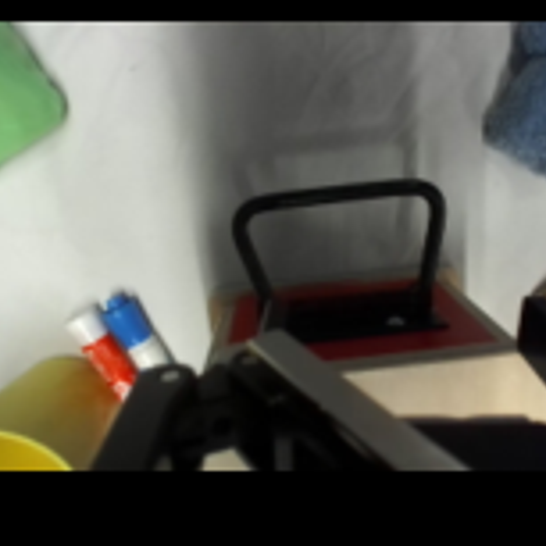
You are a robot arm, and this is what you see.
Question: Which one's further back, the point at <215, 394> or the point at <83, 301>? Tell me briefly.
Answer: The point at <83, 301>, by depth.

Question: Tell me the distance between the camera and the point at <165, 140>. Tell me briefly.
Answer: Depth: 0.243 m.

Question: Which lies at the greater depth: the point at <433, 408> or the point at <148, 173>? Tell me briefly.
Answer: The point at <148, 173> sits farther back.

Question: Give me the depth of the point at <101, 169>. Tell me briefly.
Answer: That's 0.248 m.

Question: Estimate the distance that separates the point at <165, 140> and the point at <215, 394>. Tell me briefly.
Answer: Around 0.175 m.

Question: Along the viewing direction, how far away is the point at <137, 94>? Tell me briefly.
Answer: 0.235 m or so.

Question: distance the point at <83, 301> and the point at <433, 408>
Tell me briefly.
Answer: Estimated: 0.209 m.

